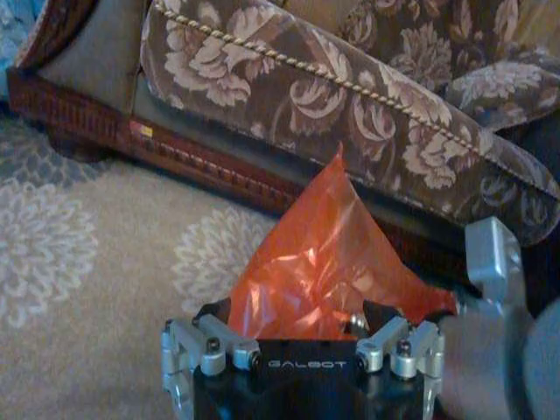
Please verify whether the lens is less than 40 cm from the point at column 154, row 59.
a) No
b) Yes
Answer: a
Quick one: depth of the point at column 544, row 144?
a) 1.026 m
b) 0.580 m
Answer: a
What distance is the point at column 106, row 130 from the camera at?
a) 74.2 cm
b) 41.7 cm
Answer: a
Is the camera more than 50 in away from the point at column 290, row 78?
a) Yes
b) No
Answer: b
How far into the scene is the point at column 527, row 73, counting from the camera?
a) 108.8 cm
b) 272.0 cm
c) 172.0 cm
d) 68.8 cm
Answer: a
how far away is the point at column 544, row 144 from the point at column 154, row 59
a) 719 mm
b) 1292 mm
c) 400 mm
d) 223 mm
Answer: b
